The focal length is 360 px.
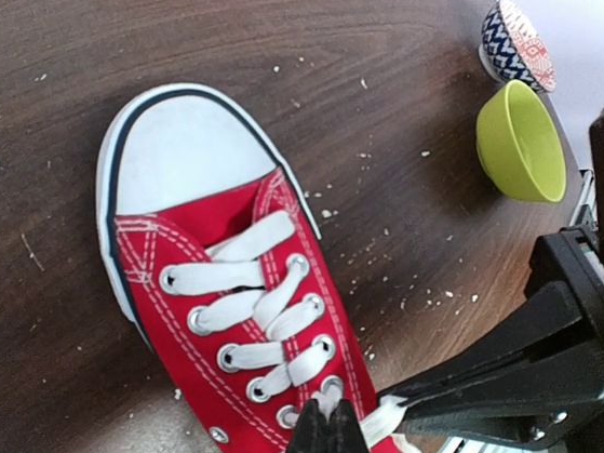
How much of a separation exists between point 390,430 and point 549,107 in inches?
21.17

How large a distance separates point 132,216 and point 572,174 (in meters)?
0.56

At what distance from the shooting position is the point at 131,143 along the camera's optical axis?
0.375 ft

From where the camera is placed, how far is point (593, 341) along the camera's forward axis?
85 mm

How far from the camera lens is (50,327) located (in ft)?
0.41

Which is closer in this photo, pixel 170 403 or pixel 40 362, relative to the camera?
pixel 40 362

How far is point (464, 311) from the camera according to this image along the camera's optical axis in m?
0.25

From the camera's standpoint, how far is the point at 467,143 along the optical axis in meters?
0.29

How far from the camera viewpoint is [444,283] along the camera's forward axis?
240 millimetres

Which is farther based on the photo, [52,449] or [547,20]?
[547,20]

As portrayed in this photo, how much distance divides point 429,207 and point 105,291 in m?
0.21

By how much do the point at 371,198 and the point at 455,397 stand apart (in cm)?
13.9

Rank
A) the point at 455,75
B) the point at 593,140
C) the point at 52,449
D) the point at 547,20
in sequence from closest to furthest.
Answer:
the point at 593,140 < the point at 52,449 < the point at 455,75 < the point at 547,20

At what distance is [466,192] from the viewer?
0.27 meters

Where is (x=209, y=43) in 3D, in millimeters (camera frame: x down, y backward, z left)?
(-102, -184, 53)

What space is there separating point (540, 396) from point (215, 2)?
0.25m

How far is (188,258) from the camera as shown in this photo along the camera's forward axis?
118 mm

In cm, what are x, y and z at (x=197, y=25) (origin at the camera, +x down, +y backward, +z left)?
(-11.4, -18.1, 6.1)

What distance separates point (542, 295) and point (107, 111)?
0.649 ft

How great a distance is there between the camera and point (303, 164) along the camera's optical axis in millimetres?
200

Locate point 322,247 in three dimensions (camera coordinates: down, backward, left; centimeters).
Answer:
(1.1, -19.6, -1.1)

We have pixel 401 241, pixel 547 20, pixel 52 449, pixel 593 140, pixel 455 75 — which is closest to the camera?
pixel 593 140
